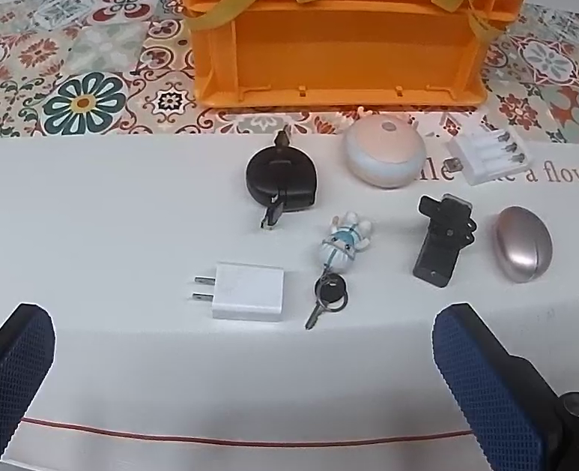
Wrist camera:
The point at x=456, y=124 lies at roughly 42.7cm from the camera.
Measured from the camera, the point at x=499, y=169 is 39.1cm away.
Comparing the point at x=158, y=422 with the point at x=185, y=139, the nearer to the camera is the point at x=158, y=422.
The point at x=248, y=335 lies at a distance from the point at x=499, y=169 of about 26.7cm.
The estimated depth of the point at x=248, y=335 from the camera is 31.3cm.
